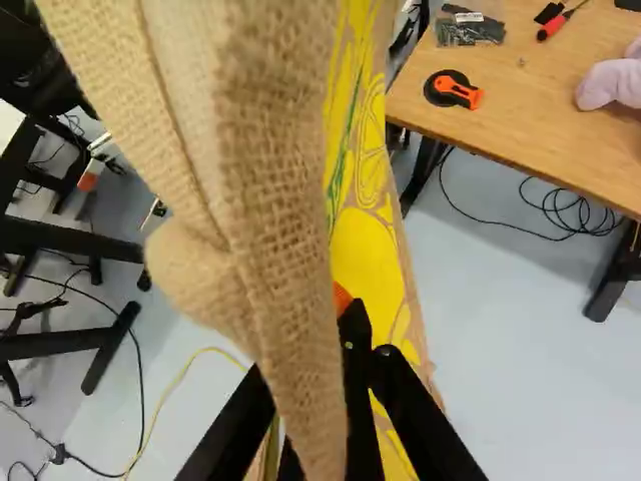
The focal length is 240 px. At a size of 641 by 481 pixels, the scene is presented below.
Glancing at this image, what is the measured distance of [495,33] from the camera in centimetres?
51.4

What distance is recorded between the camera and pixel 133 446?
1256 millimetres

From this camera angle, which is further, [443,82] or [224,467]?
[443,82]

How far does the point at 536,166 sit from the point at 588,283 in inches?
34.95

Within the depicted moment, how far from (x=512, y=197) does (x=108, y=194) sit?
8.831 feet

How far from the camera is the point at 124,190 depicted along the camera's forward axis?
5.962 ft

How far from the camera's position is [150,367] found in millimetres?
1381

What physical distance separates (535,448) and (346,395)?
4.339 feet

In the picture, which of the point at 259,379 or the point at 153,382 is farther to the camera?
the point at 153,382

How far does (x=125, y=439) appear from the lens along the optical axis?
1.279 meters

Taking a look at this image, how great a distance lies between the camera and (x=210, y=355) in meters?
1.318

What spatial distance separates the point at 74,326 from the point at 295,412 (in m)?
2.355

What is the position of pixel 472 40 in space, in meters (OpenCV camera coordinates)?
(0.316, -0.466, 0.518)

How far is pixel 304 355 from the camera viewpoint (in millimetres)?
95

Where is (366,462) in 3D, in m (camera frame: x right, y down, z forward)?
(0.012, 0.072, 0.080)

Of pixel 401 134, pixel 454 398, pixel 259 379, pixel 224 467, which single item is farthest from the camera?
pixel 401 134

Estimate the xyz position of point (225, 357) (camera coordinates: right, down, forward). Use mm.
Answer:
(-563, 579, 1294)

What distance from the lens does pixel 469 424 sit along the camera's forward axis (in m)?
0.960

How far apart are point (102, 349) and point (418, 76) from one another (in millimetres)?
2041

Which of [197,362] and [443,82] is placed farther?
[197,362]

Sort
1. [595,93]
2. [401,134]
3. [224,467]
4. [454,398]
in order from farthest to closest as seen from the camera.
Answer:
[401,134], [454,398], [595,93], [224,467]

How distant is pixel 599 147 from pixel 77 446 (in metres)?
2.507

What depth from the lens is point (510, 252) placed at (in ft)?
3.408
